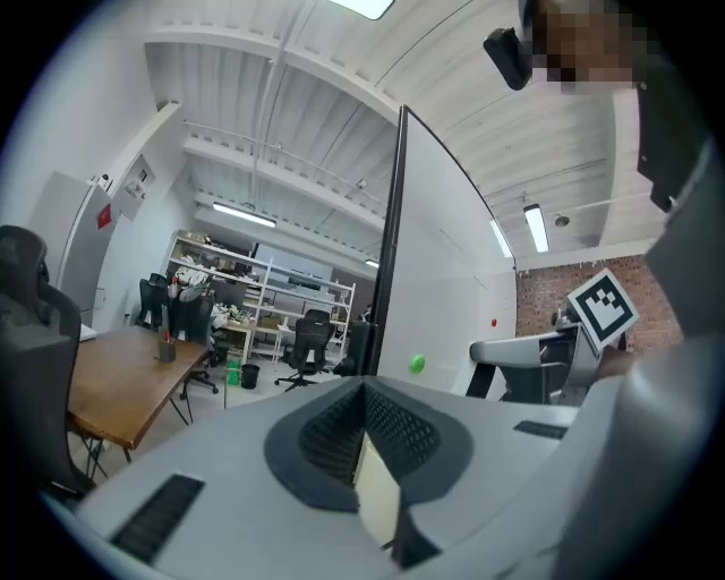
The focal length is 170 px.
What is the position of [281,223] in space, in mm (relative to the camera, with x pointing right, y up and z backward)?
(-2188, 1694, -4176)

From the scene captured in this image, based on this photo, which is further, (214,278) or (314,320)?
(214,278)

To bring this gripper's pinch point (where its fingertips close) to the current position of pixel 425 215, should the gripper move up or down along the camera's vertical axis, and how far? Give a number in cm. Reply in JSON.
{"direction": "up", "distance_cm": 21.2}

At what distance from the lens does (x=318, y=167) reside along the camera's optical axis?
226.0 cm

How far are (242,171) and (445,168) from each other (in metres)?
3.60

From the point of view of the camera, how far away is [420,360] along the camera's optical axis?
0.29m

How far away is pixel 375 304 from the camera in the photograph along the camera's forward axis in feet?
0.84

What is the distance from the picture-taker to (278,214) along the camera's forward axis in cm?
387.7

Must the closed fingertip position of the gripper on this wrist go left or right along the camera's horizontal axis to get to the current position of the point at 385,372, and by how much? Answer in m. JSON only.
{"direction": "right", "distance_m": 0.027}

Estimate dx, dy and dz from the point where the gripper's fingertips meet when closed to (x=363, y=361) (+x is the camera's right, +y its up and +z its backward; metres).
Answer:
(-0.009, -0.045, -0.104)

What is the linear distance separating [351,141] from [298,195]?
5.688ft

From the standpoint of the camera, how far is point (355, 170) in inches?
90.25

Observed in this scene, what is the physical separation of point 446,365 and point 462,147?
8.086ft

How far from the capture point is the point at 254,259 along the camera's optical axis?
3.59 m

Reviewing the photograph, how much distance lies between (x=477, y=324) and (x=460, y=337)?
0.440 feet

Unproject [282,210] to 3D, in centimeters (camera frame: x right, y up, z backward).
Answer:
(-191.8, 182.9, -365.6)

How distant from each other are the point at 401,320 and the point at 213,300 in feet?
7.54

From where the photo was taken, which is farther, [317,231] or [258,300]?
[317,231]

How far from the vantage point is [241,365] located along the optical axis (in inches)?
85.85

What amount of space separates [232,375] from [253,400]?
55.0cm

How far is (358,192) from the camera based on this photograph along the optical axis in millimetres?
2780

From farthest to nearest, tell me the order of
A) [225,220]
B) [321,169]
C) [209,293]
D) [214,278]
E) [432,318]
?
[225,220]
[214,278]
[321,169]
[209,293]
[432,318]

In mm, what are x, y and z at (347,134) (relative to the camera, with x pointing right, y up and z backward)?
(-200, 1886, -1695)

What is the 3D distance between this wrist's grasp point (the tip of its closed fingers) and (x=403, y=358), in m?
0.19

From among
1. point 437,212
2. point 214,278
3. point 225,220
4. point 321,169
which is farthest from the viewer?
point 225,220

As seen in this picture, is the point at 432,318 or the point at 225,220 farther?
the point at 225,220

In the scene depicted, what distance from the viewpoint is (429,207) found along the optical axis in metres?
0.37
